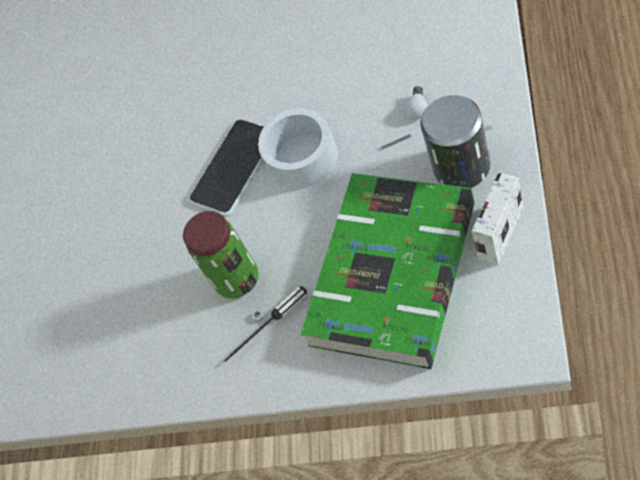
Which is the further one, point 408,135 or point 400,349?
point 408,135

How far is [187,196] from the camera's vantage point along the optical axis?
59.23 inches

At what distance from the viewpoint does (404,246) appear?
1.347 metres

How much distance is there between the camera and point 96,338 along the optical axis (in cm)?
143.0

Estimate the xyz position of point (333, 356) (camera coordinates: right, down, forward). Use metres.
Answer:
(0.016, 0.140, 1.338)

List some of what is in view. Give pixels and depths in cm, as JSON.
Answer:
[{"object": "box", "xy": [498, 218], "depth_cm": 129.4}, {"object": "jar", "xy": [220, 254], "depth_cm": 131.5}]

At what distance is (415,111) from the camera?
1455 mm

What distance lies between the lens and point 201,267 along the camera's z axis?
4.402 ft

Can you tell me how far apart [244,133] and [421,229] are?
0.312m

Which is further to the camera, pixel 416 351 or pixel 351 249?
pixel 351 249

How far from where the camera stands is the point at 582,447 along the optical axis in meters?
0.692

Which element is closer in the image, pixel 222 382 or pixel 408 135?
pixel 222 382

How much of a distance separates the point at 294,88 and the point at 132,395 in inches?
18.90

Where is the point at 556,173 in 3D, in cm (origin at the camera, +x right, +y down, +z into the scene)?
(50.0, -14.1, 235.6)

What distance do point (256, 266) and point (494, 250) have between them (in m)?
0.302

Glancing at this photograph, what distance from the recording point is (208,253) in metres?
1.306

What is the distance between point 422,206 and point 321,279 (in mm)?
153

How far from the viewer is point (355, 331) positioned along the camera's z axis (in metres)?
1.308
